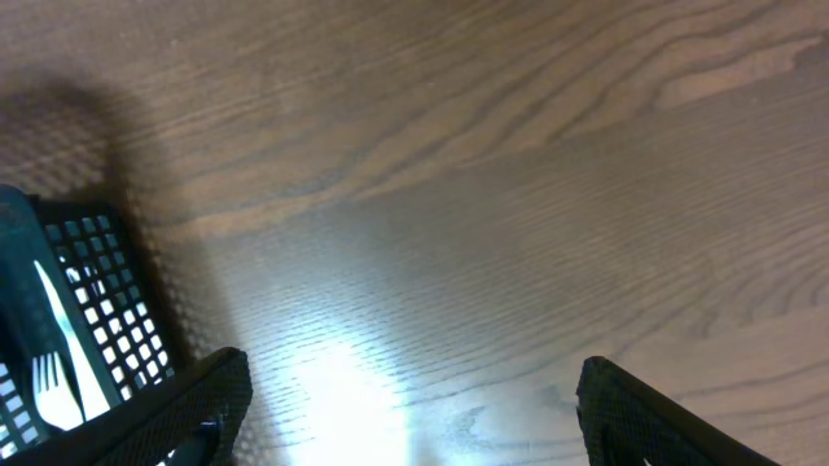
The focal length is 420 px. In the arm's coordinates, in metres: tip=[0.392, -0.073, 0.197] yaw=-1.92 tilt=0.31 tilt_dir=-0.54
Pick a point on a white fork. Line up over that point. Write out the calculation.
White fork: pixel (56, 403)
Spot straight below the gripper: (394, 245)
Error right in the picture ≈ -0.240 m
Error up in the picture ≈ -0.111 m
Picture right, in the arm's axes = (cos(yaw), sin(yaw)) = (cos(-1.92), sin(-1.92)) = (-0.342, -0.940)
Picture up, in the arm's axes = (-sin(yaw), cos(yaw)) = (0.940, -0.342)
Move = error right × picture right + error up × picture up = -0.240 × (-0.342, -0.940) + (-0.111) × (0.940, -0.342) = (-0.022, 0.264) m
New position = tip + move = (0.392, -0.073) + (-0.022, 0.264) = (0.370, 0.191) m
Length of the move = √((-0.022)² + 0.264²) = 0.265 m
Already lined up (within 0.02 m)? 0.265 ≥ 0.02, so no
